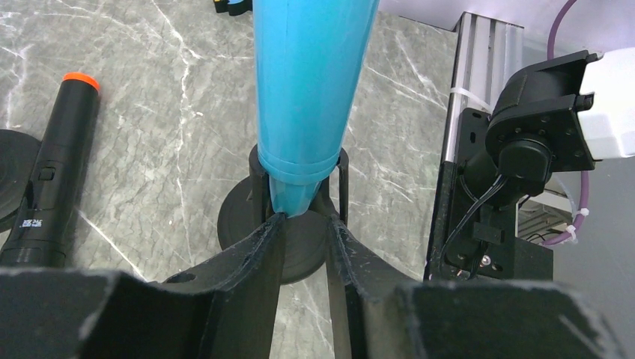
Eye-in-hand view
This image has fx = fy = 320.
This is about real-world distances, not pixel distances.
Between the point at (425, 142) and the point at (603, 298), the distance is 236 millimeters.
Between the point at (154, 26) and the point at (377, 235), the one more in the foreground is the point at (377, 235).
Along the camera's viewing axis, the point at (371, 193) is 347 millimeters out.
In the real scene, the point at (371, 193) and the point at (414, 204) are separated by 48 millimeters, point to point.
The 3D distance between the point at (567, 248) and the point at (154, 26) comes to 556 millimeters.
